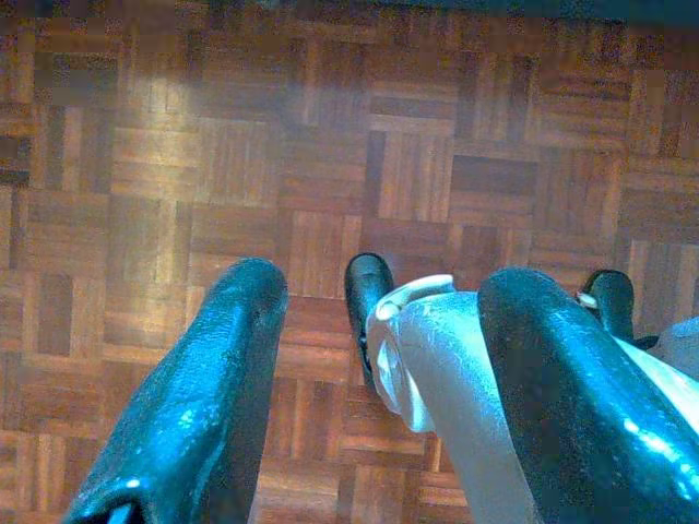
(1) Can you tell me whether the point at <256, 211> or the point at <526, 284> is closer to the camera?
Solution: point at <526, 284>
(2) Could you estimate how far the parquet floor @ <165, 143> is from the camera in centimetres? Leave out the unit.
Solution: 66.1
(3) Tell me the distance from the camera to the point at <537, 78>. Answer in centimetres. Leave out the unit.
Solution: 64.6
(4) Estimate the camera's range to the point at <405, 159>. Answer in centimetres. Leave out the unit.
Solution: 65.5
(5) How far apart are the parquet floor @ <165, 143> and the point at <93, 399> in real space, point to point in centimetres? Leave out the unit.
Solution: 41.1
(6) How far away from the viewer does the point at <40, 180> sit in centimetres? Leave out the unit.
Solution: 67.1
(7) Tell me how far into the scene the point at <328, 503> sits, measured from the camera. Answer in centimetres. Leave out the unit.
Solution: 69.3
